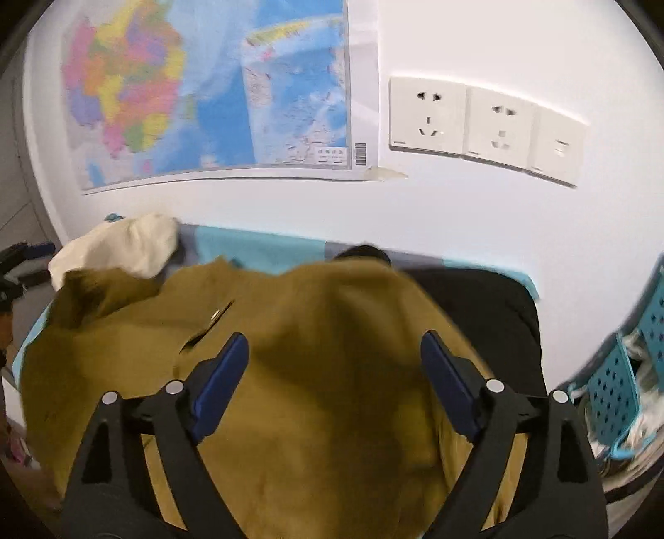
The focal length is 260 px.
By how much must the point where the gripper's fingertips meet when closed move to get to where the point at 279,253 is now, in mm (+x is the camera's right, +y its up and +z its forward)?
(-81, 62, 241)

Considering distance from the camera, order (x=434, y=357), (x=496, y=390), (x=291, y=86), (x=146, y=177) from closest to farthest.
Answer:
1. (x=496, y=390)
2. (x=434, y=357)
3. (x=291, y=86)
4. (x=146, y=177)

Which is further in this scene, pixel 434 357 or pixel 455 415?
pixel 434 357

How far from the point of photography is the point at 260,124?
0.273m

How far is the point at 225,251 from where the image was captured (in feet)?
1.317

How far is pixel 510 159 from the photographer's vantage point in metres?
0.207

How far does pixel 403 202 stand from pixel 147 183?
1.581ft

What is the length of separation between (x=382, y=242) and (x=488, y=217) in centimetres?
14.4

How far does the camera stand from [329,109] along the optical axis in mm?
242

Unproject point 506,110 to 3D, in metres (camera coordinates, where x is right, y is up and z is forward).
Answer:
(0.178, 0.166, 0.178)

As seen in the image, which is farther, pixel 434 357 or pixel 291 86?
pixel 291 86

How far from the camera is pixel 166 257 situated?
40.8cm

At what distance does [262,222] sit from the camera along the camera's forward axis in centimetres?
37.3

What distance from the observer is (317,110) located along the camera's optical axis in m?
0.246

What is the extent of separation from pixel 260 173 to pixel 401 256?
222 mm

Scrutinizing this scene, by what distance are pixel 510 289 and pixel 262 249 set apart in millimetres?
357

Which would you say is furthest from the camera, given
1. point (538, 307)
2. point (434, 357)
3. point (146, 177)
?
point (146, 177)

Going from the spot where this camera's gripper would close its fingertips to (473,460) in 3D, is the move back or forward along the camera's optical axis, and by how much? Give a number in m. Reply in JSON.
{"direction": "back", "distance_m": 0.087}

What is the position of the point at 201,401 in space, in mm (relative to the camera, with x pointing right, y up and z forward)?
(-41, -41, 64)

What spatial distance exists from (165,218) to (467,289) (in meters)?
0.524

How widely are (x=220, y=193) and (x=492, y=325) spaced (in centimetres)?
41.1

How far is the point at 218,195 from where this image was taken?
0.366 m

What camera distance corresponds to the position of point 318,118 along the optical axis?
25.2 cm

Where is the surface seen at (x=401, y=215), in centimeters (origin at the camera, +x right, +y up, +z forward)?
(8.4, 6.7, 29.9)

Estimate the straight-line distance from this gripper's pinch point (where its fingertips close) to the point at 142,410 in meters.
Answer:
0.097

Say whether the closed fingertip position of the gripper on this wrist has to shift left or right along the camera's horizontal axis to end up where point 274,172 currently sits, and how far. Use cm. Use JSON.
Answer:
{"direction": "left", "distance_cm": 7.9}

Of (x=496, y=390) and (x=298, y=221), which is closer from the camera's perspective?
(x=496, y=390)
